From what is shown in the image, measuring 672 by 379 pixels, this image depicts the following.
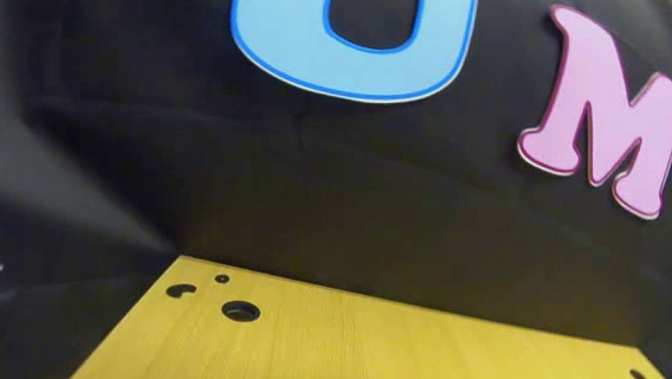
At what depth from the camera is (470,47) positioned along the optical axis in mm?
475

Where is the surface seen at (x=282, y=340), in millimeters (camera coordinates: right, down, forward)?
(-67, 220, 448)

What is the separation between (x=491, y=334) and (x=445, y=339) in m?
0.125

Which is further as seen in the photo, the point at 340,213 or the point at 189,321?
the point at 340,213

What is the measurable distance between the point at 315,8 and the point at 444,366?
0.589 meters

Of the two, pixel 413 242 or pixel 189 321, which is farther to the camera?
pixel 413 242

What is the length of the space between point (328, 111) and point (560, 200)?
0.399 m

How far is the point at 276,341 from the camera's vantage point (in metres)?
0.441

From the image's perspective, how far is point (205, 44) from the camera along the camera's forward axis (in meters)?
0.480

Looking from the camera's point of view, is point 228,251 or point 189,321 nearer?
point 189,321

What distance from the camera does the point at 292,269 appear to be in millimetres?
624

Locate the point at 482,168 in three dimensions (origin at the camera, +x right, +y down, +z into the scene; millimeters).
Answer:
(217, -45, 539)

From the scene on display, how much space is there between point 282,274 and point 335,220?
0.144 metres

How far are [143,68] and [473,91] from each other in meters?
0.459

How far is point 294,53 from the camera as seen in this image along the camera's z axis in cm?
48.3

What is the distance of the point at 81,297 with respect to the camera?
51.3cm

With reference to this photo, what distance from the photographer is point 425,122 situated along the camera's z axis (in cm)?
52.9

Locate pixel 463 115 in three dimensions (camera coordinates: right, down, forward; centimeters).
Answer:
(18.0, -12.6, 51.2)

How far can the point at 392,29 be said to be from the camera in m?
0.485

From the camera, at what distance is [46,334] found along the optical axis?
44.3 centimetres

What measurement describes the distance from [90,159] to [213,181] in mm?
211
